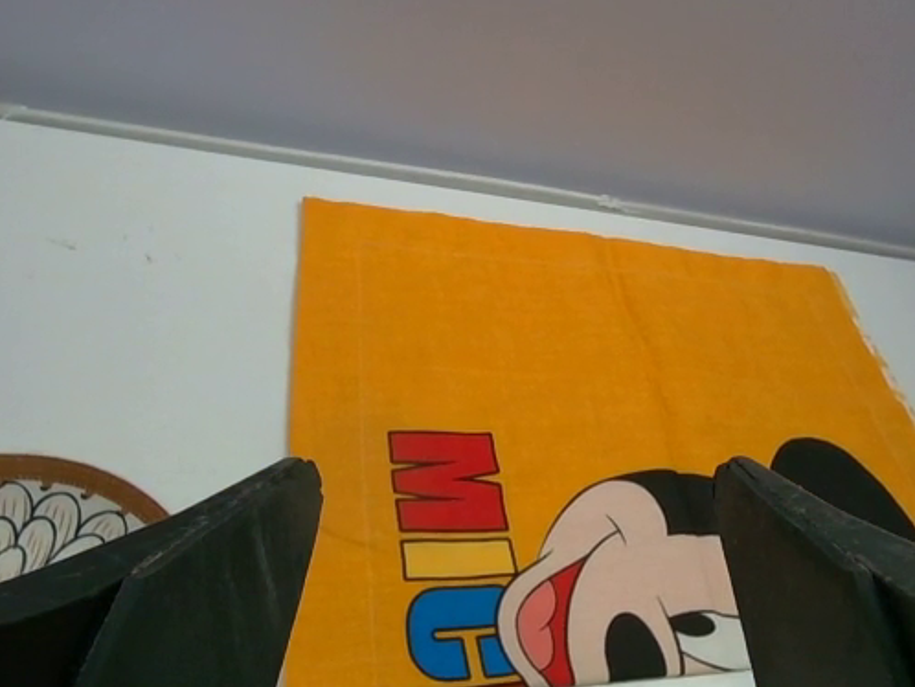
1. Do I correct left or right to get aligned with the round flower-patterned ceramic plate at <28, 511>?
left
2. How far does the hand have to reach forward to get level with the orange printed cloth placemat at <522, 401>, in millimetres? Just the number.
252
3. From where this photo was taken, how far away is the round flower-patterned ceramic plate at <28, 511>, in millimetres? Just the number.
389
